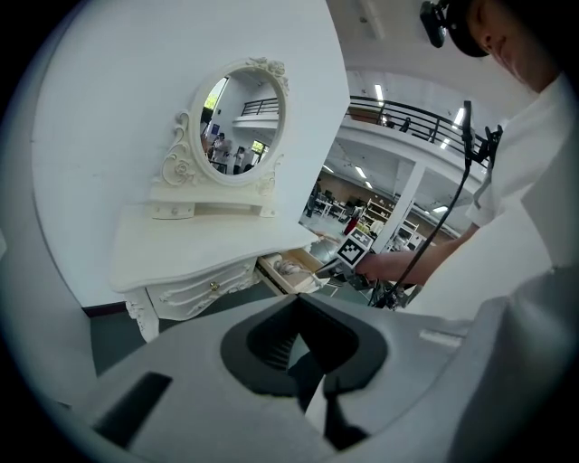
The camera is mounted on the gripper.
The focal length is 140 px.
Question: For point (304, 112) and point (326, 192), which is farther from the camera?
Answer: Probably point (326, 192).

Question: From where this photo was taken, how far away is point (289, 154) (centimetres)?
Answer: Roughly 90.7cm from the viewpoint.

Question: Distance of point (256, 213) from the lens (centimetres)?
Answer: About 85.2cm.

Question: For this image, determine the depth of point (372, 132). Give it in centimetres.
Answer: Close to 240.2cm.

